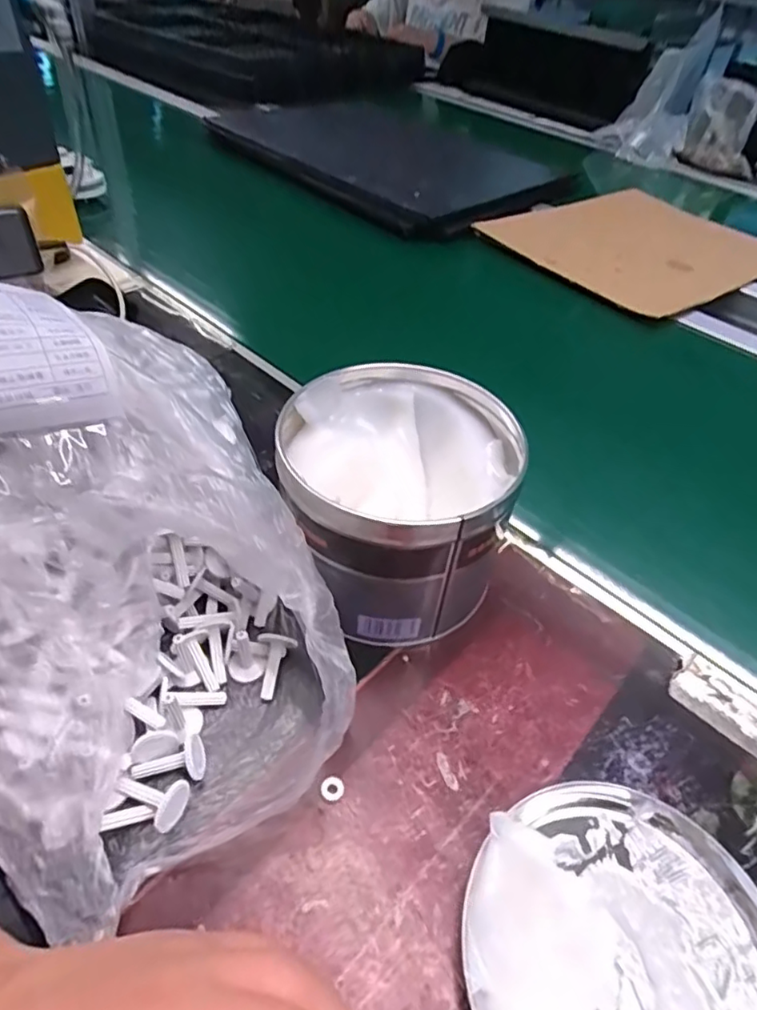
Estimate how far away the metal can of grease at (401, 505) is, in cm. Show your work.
Edges: (401, 362), (401, 648)
Real size ≈ 16.3 cm
Size in pixels = 648 − 362 = 286 px
Focal length ≈ 590 px
Distance from the camera = focal length × real size / size in pixels = 590 × 16.3 / 286 = 33.6 cm
